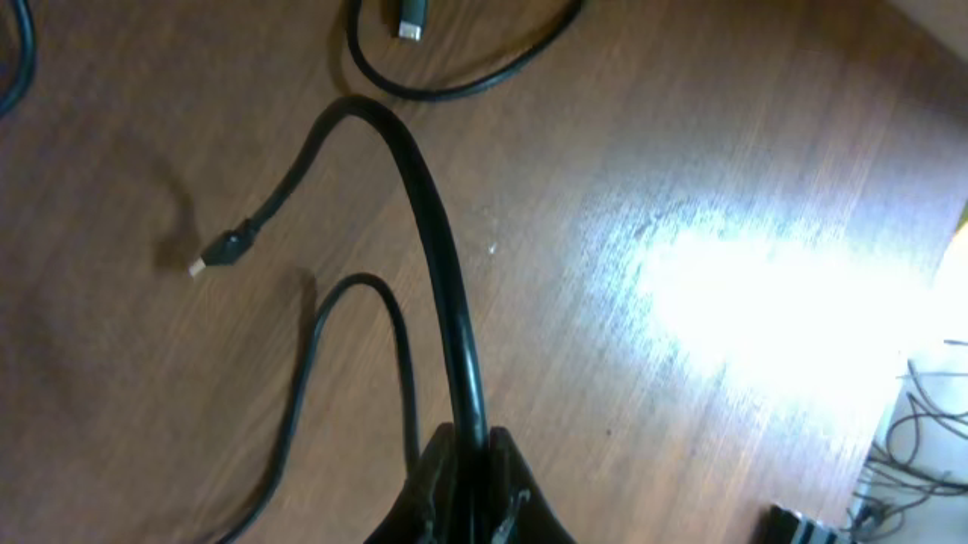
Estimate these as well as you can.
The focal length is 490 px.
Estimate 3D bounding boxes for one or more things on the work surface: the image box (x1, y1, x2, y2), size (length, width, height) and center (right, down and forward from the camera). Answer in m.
1. black plastic connector: [189, 219, 259, 277]; [0.041, 0.013, 0.020]; [-0.130, -0.009, 0.242] m

